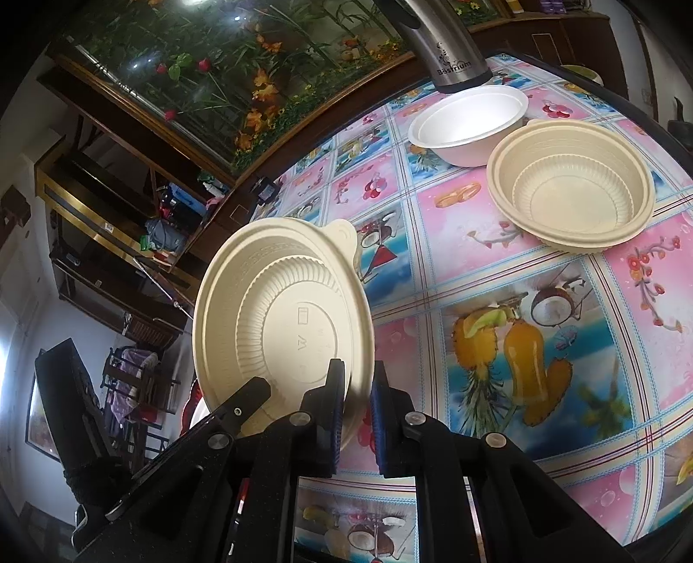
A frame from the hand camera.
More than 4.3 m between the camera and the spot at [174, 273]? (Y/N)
N
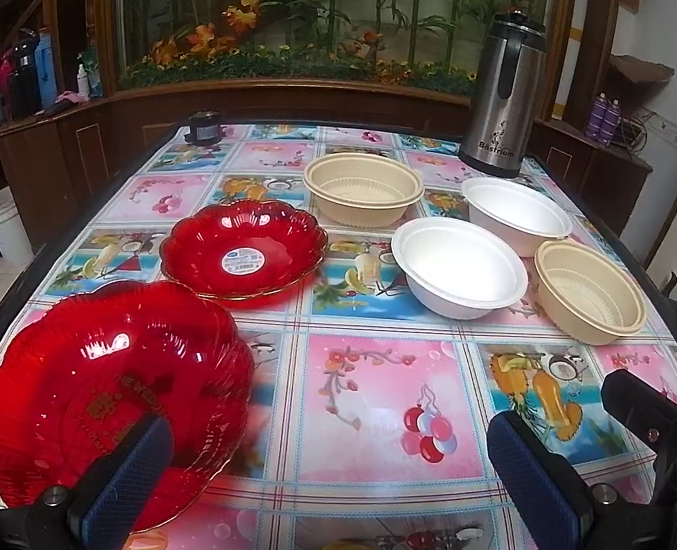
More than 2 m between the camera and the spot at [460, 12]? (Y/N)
N
